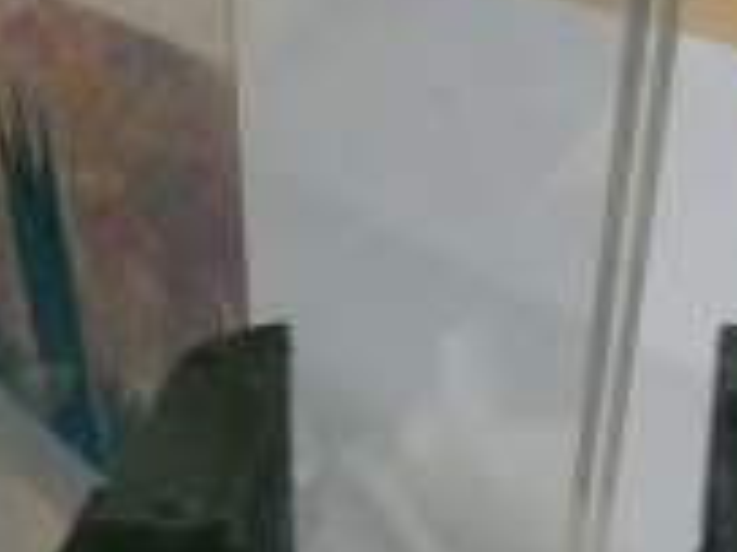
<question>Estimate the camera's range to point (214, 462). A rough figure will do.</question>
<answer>79 mm</answer>
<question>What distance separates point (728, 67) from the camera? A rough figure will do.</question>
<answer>502 mm</answer>
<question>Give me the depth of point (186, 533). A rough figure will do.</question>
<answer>72 mm</answer>
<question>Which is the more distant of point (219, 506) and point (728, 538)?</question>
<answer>Point (728, 538)</answer>
